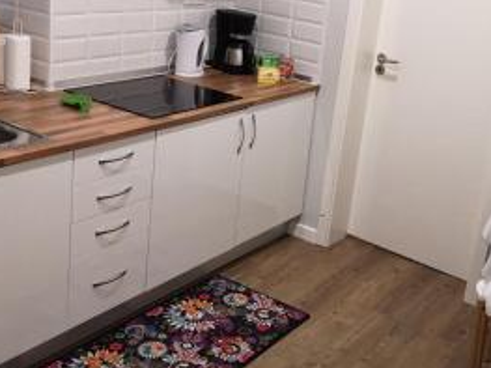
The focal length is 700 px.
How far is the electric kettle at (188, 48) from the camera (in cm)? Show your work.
Opposite edges: (192, 26), (188, 77)
Physical size ≈ 24.1 cm
Size in the image = √((192 - 188)² + (77 - 26)²) = 51 px
Distance = focal length · physical size / size in the image = 700 · 24.1 / 51 = 330.8 cm
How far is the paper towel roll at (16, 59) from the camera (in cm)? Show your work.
Opposite edges: (17, 33), (17, 91)
Physical size ≈ 21.6 cm
Size in the image = 91 - 33 = 58 px
Distance = focal length · physical size / size in the image = 700 · 21.6 / 58 = 260.7 cm
